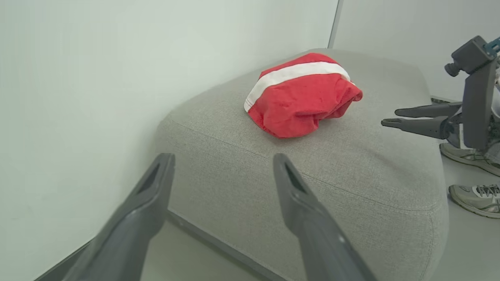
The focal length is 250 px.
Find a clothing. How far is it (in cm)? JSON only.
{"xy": [301, 94], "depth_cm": 39.7}
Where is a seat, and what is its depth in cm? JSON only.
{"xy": [352, 172], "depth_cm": 36.9}
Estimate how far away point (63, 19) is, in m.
0.359
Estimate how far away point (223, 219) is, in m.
0.479
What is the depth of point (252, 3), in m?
0.756
